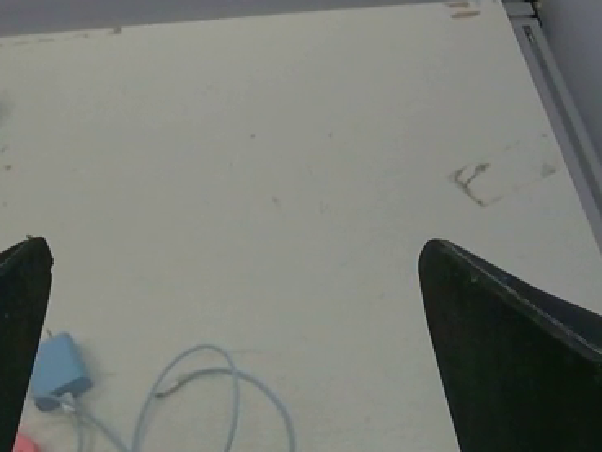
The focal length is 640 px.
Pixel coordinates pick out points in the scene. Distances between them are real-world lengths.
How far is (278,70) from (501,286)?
593 millimetres

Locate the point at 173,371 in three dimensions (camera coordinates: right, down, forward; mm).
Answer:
(-99, 112, 500)

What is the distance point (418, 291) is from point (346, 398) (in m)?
0.11

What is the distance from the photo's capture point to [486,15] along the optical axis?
28.14 inches

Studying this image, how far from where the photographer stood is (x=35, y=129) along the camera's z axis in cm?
64.1

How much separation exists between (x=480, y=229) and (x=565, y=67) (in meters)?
0.28

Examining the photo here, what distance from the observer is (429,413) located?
1.575 ft

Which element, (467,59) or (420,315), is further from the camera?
(467,59)

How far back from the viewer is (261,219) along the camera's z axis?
57.4cm

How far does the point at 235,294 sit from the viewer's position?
535mm

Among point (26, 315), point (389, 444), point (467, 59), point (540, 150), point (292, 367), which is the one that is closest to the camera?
point (26, 315)

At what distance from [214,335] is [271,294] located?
0.06 meters

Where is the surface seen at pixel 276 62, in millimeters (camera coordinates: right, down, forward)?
(-27, -176, 684)

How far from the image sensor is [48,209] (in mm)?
584

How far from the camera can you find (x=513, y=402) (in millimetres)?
105

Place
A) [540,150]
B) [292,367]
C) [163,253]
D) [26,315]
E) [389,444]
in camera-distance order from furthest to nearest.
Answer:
[540,150], [163,253], [292,367], [389,444], [26,315]

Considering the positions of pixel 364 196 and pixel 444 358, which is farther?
pixel 364 196

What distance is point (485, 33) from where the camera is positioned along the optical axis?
27.55 inches

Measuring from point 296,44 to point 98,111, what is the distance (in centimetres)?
22.6

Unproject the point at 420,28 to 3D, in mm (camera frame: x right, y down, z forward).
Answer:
(130, -218, 707)

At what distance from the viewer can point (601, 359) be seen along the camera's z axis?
3.29 inches

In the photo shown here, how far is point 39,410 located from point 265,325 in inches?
7.26

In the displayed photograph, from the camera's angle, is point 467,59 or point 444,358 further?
point 467,59
